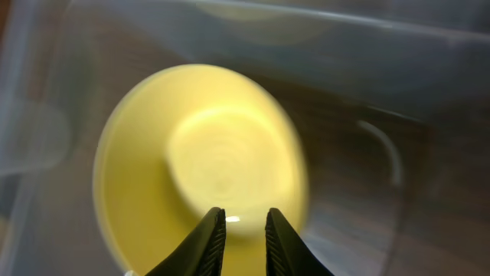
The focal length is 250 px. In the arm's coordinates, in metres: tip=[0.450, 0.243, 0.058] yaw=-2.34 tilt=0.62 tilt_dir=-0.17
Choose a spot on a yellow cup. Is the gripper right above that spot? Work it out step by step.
Yellow cup: at (200, 149)
Going straight down, the gripper lands at: (275, 205)
Gap right in the image ≈ -0.045 m
Gap up in the image ≈ 0.032 m
Image right, in the arm's axes = (cos(yaw), sin(yaw)) = (cos(-2.34), sin(-2.34)) = (-0.696, -0.718)
Image up, in the arm's axes = (-sin(yaw), cos(yaw)) = (0.718, -0.696)
Move = gap right · image right + gap up · image up = -0.045 · (-0.696, -0.718) + 0.032 · (0.718, -0.696) = (0.054, 0.010) m
New position = tip + move = (0.450, 0.243) + (0.054, 0.010) = (0.504, 0.253) m
Distance to move = √(0.054² + 0.010²) = 0.055 m
Lined up (within 0.02 m)? 0.055 ≥ 0.02, so no
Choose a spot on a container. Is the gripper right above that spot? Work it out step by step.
Container: at (375, 64)
Going straight down, the gripper lands at: (275, 205)
Gap right in the image ≈ 0.054 m
Gap up in the image ≈ 0.079 m
Image right, in the arm's axes = (cos(yaw), sin(yaw)) = (cos(-2.34), sin(-2.34)) = (-0.696, -0.718)
Image up, in the arm's axes = (-sin(yaw), cos(yaw)) = (0.718, -0.696)
Move = gap right · image right + gap up · image up = 0.054 · (-0.696, -0.718) + 0.079 · (0.718, -0.696) = (0.019, -0.094) m
New position = tip + move = (0.450, 0.243) + (0.019, -0.094) = (0.469, 0.149) m
Distance to move = √(0.019² + (-0.094)²) = 0.096 m
Lined up (within 0.02 m)? 0.096 ≥ 0.02, so no
